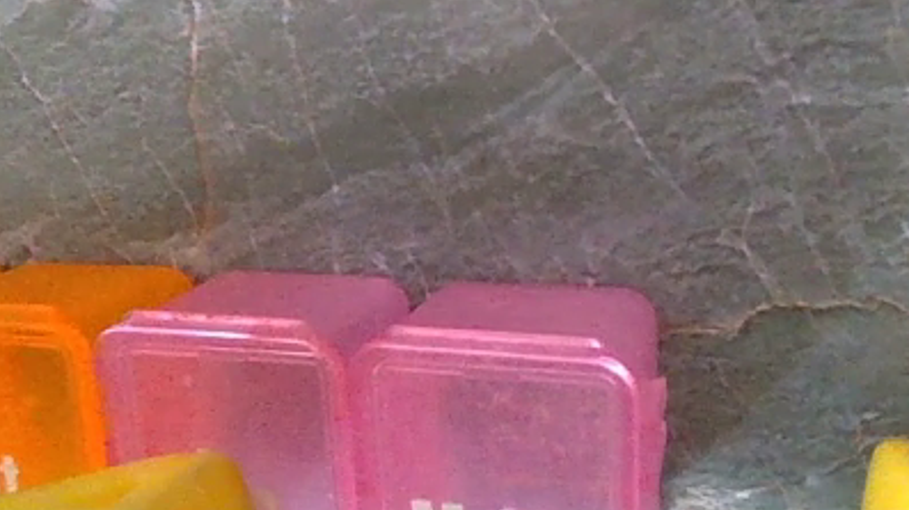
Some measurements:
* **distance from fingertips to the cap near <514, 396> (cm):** 1.5
